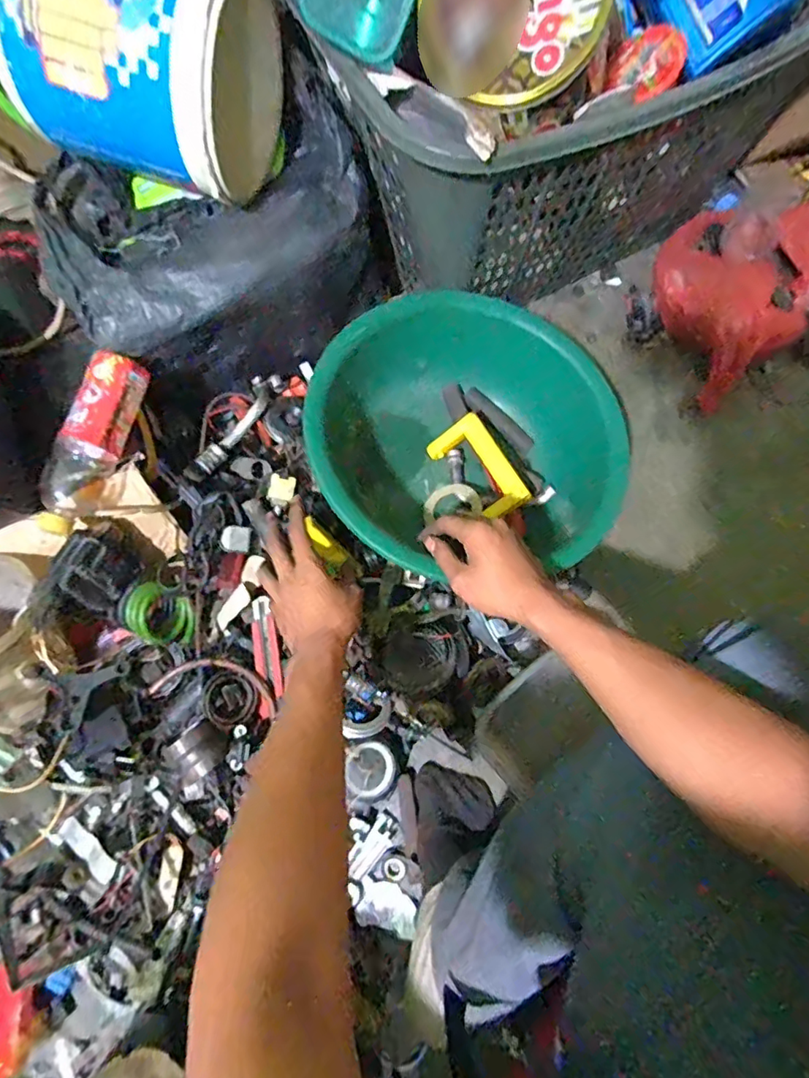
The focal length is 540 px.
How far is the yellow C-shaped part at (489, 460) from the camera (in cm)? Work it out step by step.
Endpoints: (448, 429), (515, 509)
Physical size: about 13.2 cm
Apparent size = sqrt((515 - 448)^2 + (509 - 429)^2) = 104 px
Depth = focal length * physical size / apparent size = 540 * 13.2 / 104 = 68.5 cm
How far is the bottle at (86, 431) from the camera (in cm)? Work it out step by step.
Endpoints: (124, 355), (56, 534)
Physical size: about 20.0 cm
Apparent size = sqrt((124 - 56)^2 + (534 - 355)^2) = 191 px
Depth = focal length * physical size / apparent size = 540 * 20.0 / 191 = 56.5 cm
